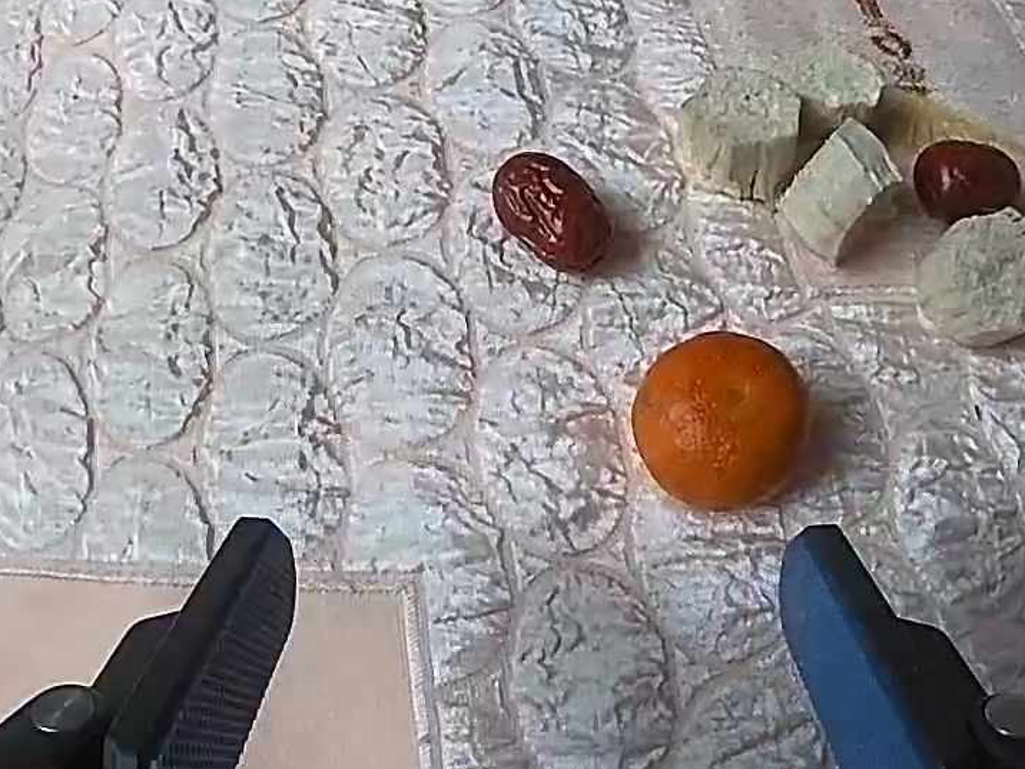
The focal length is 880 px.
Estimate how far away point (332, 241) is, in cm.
19.1
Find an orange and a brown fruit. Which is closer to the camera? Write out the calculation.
Orange: at (716, 403), depth: about 15.1 cm
Brown fruit: at (541, 195), depth: about 17.9 cm
Compare the depths: 15.1 < 17.9
Closer to the camera: orange
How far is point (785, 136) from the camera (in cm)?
18.7
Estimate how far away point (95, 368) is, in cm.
17.3
